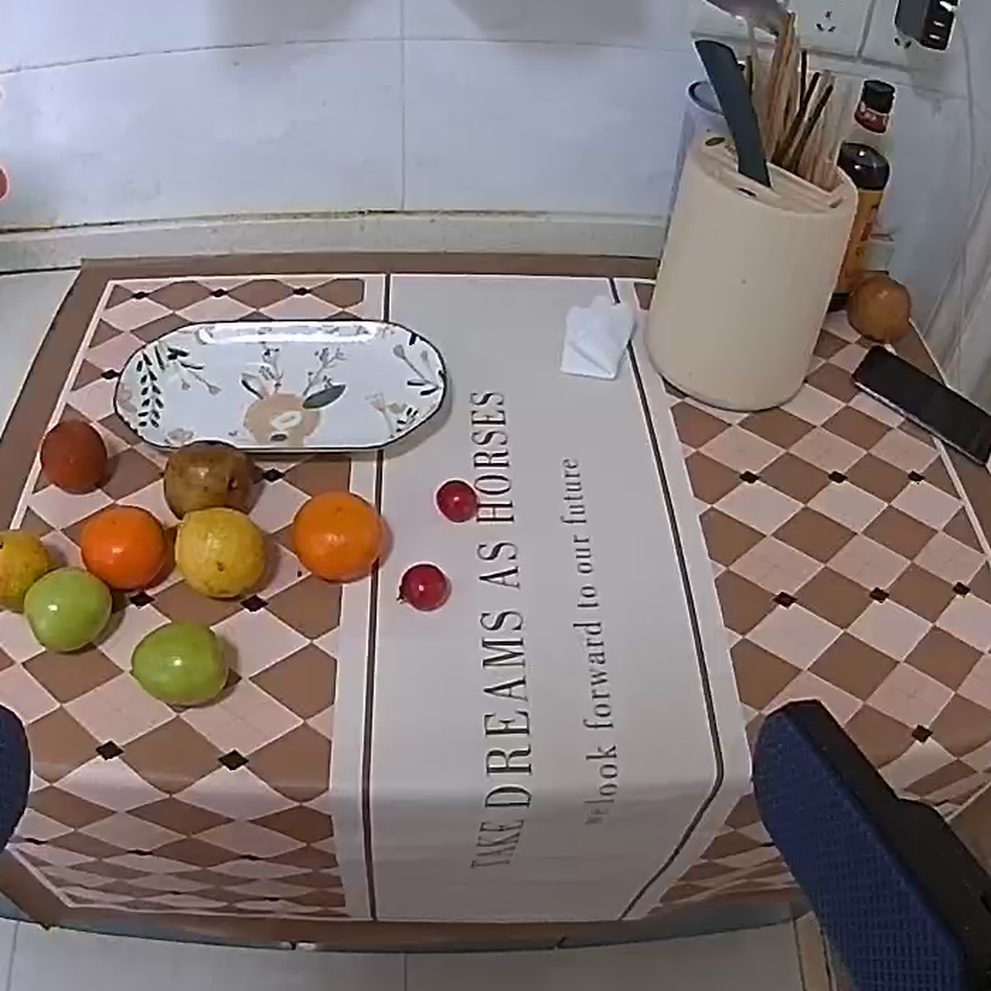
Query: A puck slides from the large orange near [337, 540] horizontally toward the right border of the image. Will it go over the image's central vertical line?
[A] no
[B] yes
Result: B
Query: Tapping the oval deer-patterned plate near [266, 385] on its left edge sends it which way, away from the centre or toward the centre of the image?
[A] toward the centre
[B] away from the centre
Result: A
